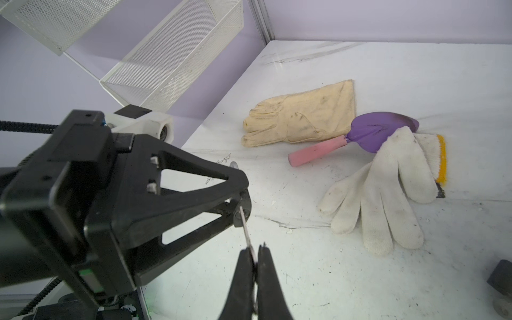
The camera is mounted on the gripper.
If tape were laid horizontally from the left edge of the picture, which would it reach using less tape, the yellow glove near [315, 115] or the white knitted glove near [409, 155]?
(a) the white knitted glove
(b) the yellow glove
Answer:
(b) the yellow glove
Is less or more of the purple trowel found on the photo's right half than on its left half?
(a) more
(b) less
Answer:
(a) more
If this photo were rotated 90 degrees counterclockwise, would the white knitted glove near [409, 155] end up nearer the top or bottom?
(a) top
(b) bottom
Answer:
(a) top
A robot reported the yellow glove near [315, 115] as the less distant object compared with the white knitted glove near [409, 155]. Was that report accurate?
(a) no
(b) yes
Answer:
(a) no
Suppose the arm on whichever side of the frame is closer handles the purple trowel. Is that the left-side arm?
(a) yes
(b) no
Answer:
(b) no
